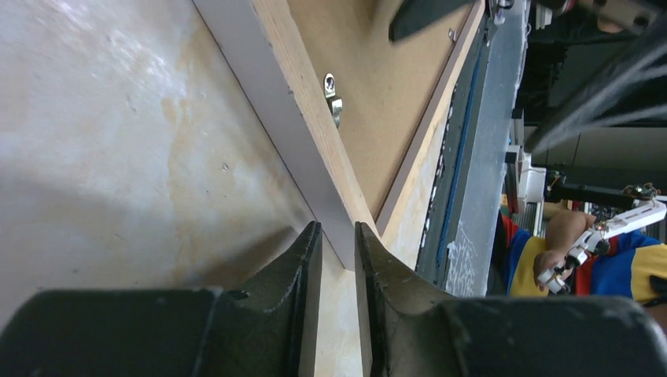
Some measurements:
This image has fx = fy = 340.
How far is the metal clip at 332,90 from me, looking through this camera?
=> Approximately 159 mm.
Tell me which of point 307,237 and point 169,265 sits nearer to the lens.
=> Point 169,265 is closest.
I want the one farther from the camera, point 304,123 or point 167,266.
=> Point 304,123 is further away.
Quick one: depth of point 46,56?
=> The depth is 71 mm.
I want to know how far the metal clip at 332,90 is from point 46,56.
=> Estimated: 107 mm.
From this vantage point, how far off is point 234,234?
=> The camera is 122 mm from point 234,234.
How far into the scene is point 186,243, counting from the camera?
=> I'd say 106 mm.
